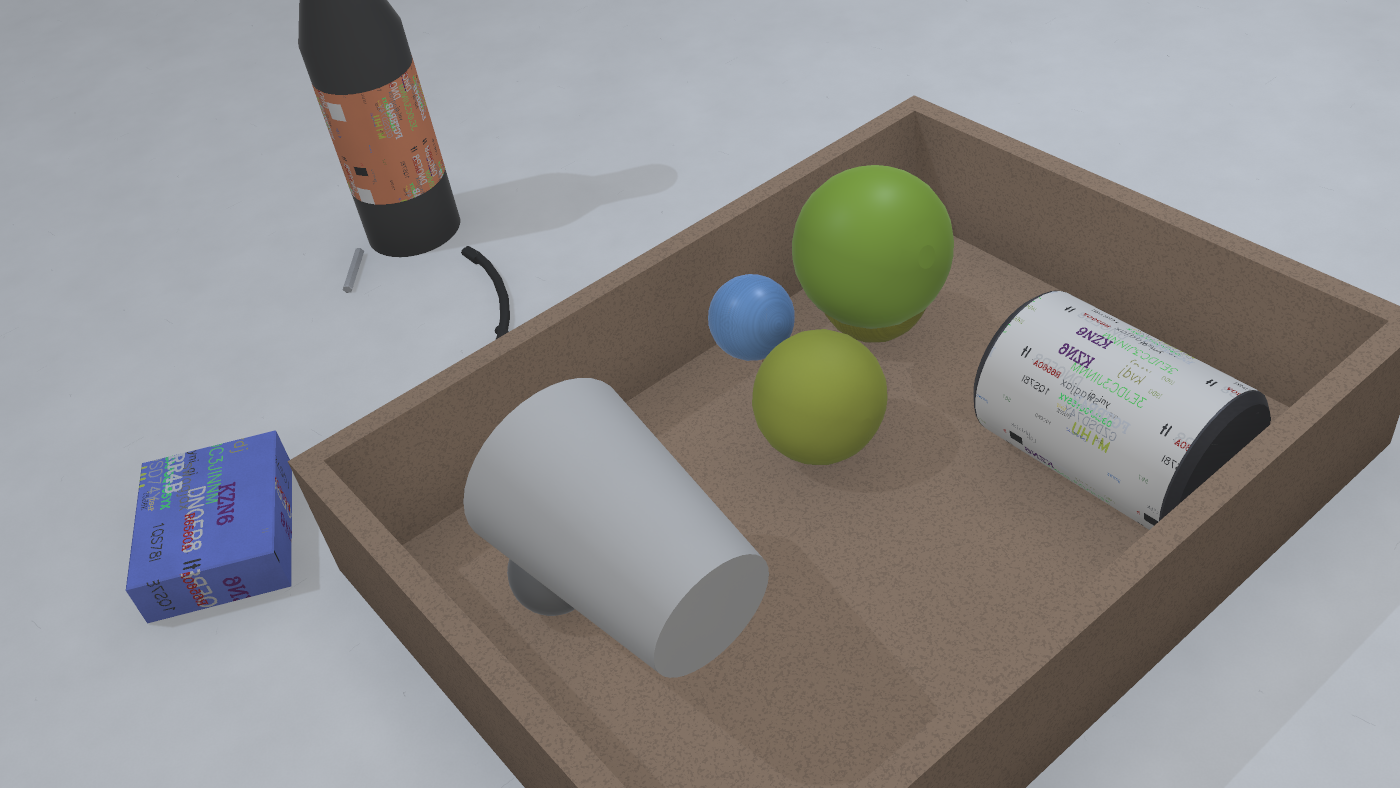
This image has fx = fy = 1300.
Operator: Compute the depth of the box located at <211, 527> in camera coordinates.
Robot: The depth is 0.624 meters.
Operator: Checking: how far is the box located at <211, 527> from the can located at <1112, 405>?
Robot: The distance is about 0.419 meters.
Operator: What's the camera depth reading for the can located at <1112, 405>?
Robot: 0.552 meters from the camera.
Operator: Of the ball located at <750, 316> and the spot at <687, 105>, which sits deeper in the scene?
Robot: That would be the spot at <687, 105>.
Operator: If you measured from the camera, would the spot at <770, 655> or the spot at <656, 239> be closer?
Robot: The spot at <770, 655> is closest.
Operator: What's the front-to-back distance from the spot at <905, 174> to the spot at <762, 42>, relative to the camera?
Robot: Just about 0.364 meters.
